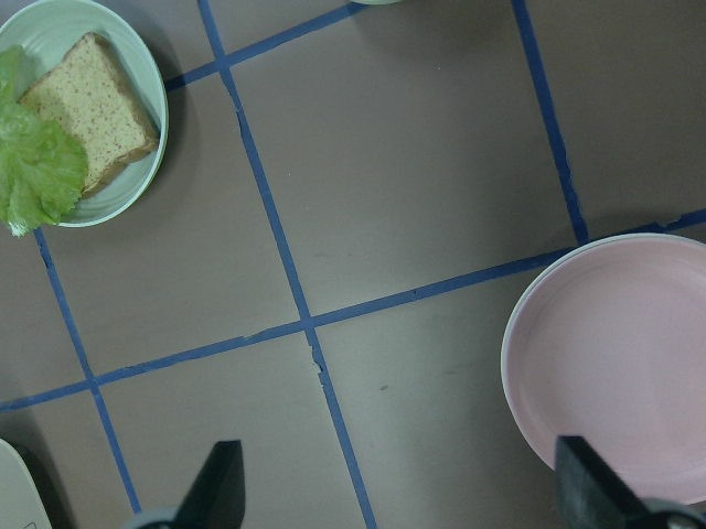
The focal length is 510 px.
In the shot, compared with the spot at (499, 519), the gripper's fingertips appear higher.
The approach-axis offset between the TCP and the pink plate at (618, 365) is 9.6 in.
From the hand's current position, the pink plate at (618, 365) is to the right.
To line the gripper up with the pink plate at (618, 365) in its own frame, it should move 7.6 in to the right and 1.9 in down.
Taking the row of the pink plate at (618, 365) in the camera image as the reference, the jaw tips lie below it.
